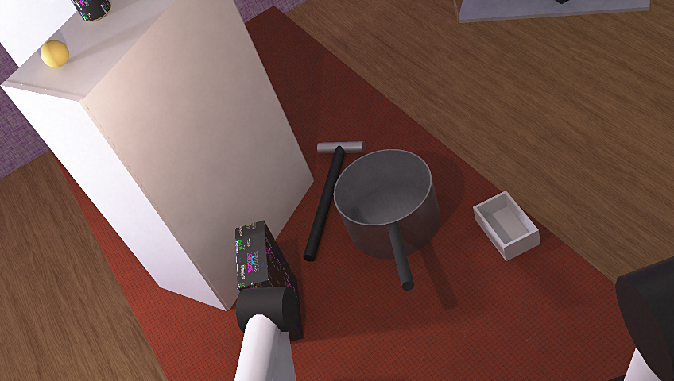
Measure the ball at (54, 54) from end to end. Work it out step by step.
Real size ≈ 4.2 cm
Endpoints: (54, 40), (54, 67)
Size in the image = 67 − 40 = 27 px
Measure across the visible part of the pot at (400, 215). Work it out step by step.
Real size ≈ 18.6 cm
Endpoints: (352, 240), (435, 198)
Size in the image = √((435 − 352)² + (240 − 198)²) = 93 px
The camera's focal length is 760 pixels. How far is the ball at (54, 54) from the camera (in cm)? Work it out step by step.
Depth = focal length × real size ÷ size in the image = 760 × 4.2 ÷ 27 = 118.2 cm
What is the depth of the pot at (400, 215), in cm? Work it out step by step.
Depth = focal length × real size ÷ size in the image = 760 × 18.6 ÷ 93 = 152.0 cm
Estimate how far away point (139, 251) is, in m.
1.526
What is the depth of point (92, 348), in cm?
277.2
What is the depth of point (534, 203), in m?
2.653
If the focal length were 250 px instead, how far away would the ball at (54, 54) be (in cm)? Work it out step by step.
Depth = focal length × real size ÷ size in the image = 250 × 4.2 ÷ 27 = 38.9 cm
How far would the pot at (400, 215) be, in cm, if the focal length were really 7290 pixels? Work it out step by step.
Depth = focal length × real size ÷ size in the image = 7290 × 18.6 ÷ 93 = 1458.0 cm
